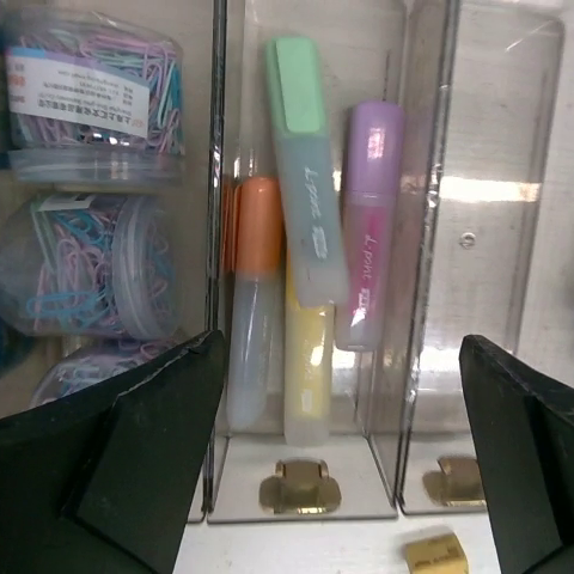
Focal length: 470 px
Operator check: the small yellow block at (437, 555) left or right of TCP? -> Right!
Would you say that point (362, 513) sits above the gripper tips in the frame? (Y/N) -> N.
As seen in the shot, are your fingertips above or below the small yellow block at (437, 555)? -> In the shot, the fingertips are above the small yellow block at (437, 555).
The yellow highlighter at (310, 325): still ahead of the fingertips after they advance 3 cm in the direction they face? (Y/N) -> Y
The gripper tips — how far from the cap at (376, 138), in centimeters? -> roughly 10.2 cm
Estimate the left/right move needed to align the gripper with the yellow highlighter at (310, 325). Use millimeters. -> About 18 mm left.
